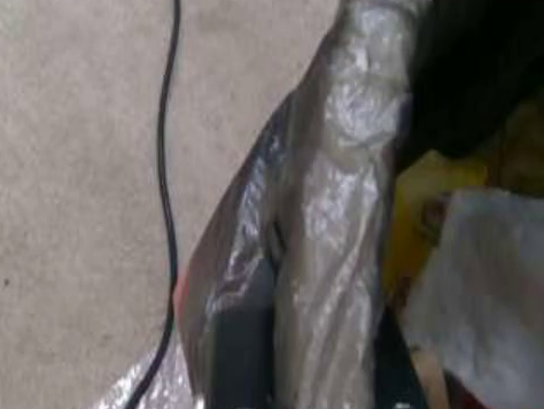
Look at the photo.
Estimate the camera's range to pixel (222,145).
Depth: 53.2cm.
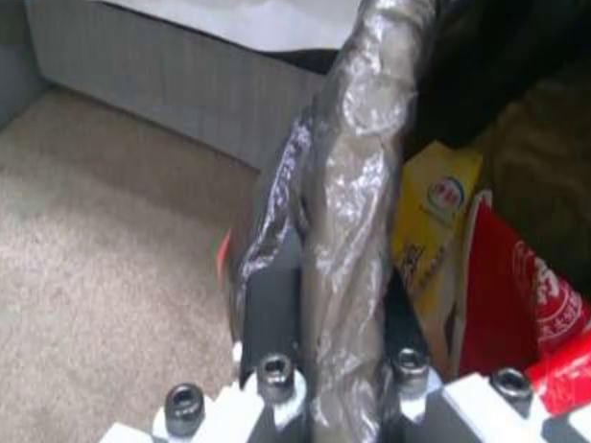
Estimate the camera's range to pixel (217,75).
Depth: 63.6cm.
